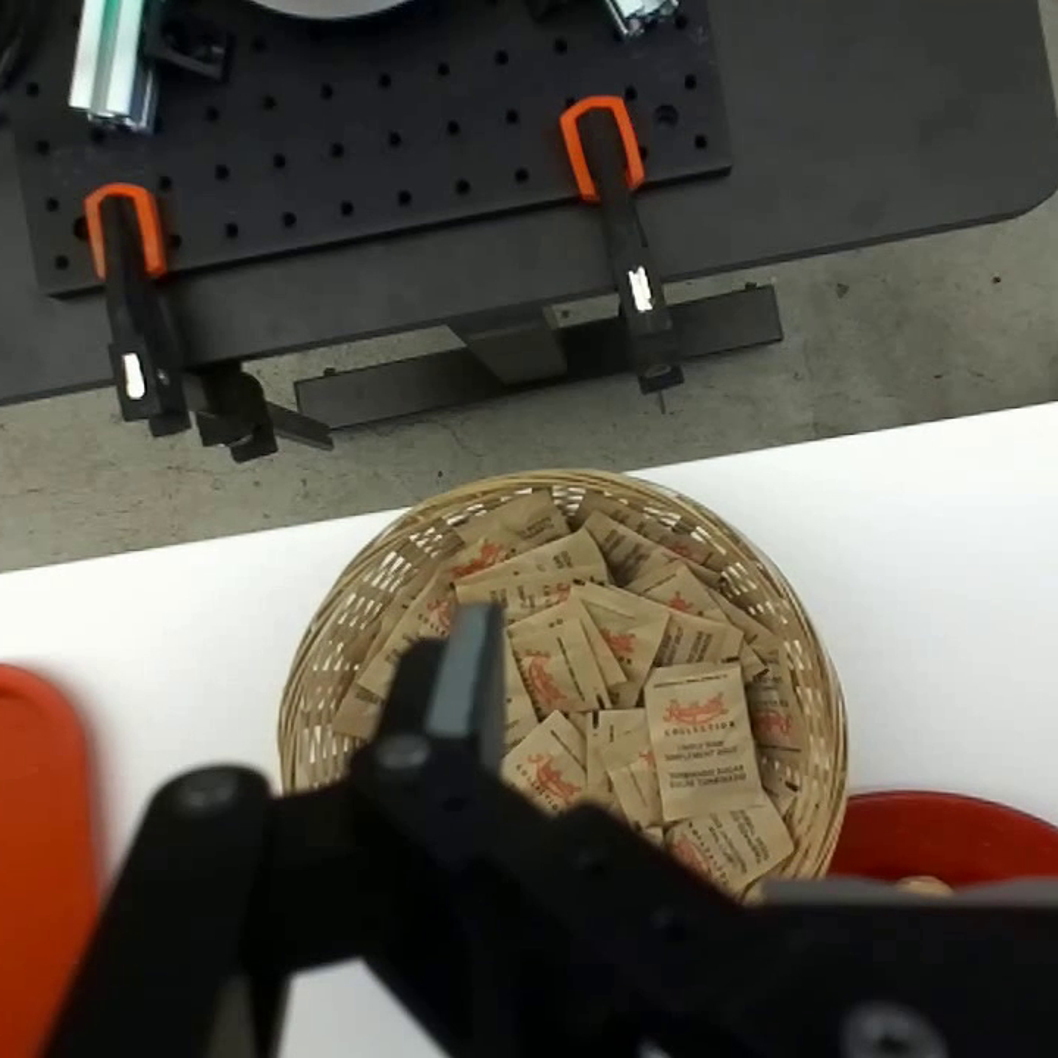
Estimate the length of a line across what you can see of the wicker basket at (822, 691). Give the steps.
Physical size ≈ 21.8 cm
Opposite edges: (323, 600), (844, 725)
Apparent size = sqrt((844 - 323)^2 + (725 - 600)^2) = 536 px
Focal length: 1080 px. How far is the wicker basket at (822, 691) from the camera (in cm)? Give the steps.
Distance = focal length * physical size / apparent size = 1080 * 21.8 / 536 = 43.9 cm
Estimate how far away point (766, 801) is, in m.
0.447
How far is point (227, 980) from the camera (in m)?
0.084
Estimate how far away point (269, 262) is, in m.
0.474
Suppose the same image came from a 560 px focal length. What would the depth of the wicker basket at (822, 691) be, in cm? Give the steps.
Distance = focal length * physical size / apparent size = 560 * 21.8 / 536 = 22.8 cm
